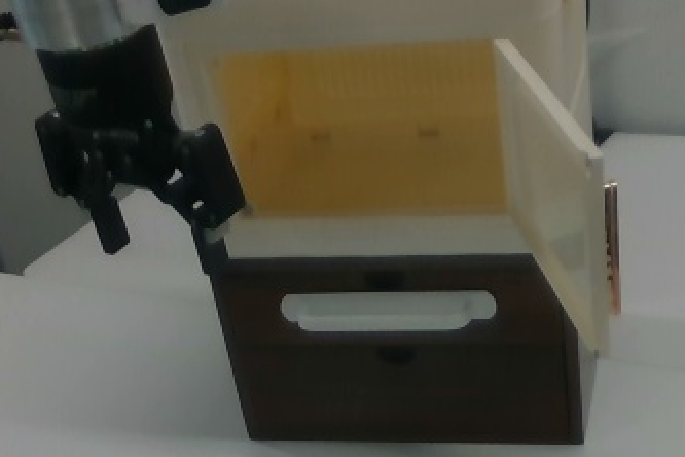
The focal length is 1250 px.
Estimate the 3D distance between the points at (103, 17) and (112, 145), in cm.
10.2
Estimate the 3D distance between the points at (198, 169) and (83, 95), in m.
0.082
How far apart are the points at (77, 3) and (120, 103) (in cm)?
6.8
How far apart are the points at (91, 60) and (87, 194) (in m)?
0.125
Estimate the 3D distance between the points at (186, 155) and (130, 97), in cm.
4.8
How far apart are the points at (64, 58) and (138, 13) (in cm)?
6.0
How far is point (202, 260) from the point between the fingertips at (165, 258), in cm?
4.9
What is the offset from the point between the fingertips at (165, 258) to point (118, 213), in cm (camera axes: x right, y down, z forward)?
-3.6, -3.4, 1.2
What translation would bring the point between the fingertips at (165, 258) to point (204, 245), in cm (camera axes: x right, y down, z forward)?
3.4, -0.4, -4.3
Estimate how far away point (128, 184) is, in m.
0.833
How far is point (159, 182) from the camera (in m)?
0.808
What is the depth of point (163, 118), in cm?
79.4
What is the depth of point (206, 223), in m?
0.822
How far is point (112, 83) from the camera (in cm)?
76.4
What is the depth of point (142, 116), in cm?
78.2
